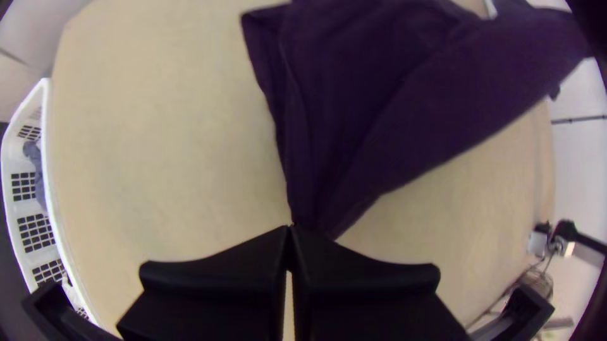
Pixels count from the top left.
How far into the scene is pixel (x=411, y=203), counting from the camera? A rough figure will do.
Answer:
22 centimeters
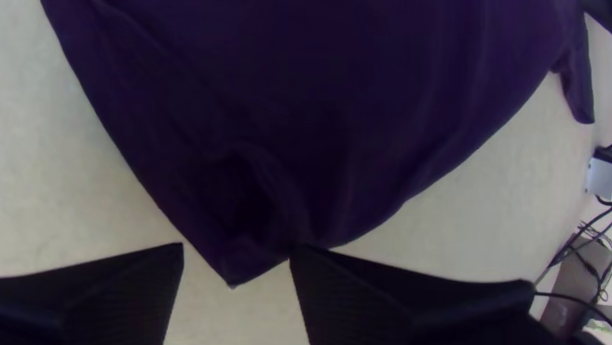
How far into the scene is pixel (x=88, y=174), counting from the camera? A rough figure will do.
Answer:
11 centimeters
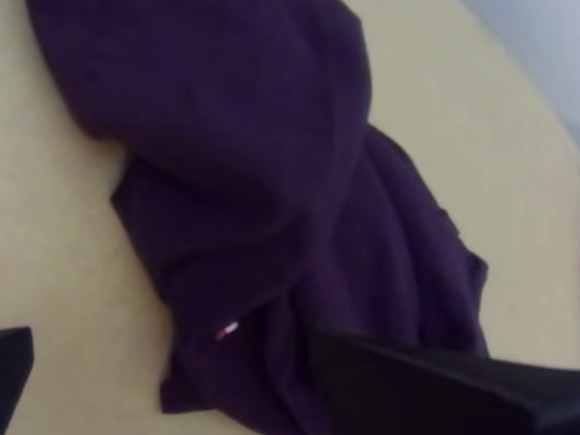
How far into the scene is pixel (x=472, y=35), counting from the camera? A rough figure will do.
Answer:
49 centimeters
